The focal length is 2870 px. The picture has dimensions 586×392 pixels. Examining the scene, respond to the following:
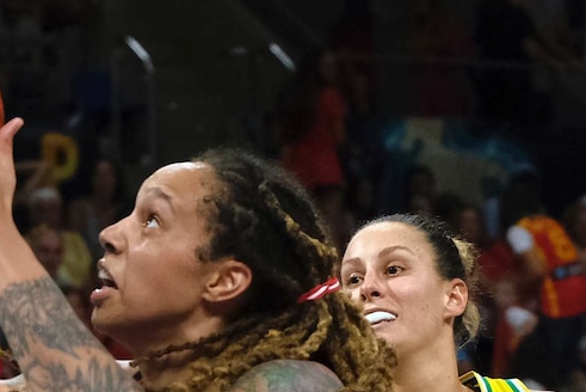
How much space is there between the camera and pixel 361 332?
15.7ft

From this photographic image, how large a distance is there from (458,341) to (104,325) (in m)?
2.65

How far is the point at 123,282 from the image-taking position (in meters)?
4.71

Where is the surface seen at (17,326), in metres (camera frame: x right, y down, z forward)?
(-0.40, 0.19, 4.12)

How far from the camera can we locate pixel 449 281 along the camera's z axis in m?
6.76

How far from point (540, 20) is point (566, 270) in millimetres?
4817

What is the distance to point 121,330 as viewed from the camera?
15.5 ft

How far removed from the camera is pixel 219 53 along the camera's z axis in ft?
67.9

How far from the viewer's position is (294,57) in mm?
20983

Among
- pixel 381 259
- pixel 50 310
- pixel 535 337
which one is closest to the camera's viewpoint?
pixel 50 310

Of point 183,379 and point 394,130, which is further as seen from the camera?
point 394,130

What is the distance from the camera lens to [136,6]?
2188 cm

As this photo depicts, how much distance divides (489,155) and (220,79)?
259cm

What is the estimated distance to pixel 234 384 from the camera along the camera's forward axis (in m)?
4.48

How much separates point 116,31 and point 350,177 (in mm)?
4006

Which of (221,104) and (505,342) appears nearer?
(505,342)

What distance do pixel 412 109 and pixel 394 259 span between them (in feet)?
41.1

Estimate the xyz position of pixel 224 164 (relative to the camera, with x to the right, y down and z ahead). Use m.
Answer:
(-0.12, -0.05, 4.95)

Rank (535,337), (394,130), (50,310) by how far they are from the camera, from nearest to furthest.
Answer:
(50,310) → (535,337) → (394,130)

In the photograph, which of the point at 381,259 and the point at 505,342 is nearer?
the point at 381,259

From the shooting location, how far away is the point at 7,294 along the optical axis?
4.13 metres

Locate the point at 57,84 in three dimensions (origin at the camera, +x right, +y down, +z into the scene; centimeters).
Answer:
(-147, -70, 1795)

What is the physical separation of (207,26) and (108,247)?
56.0 ft
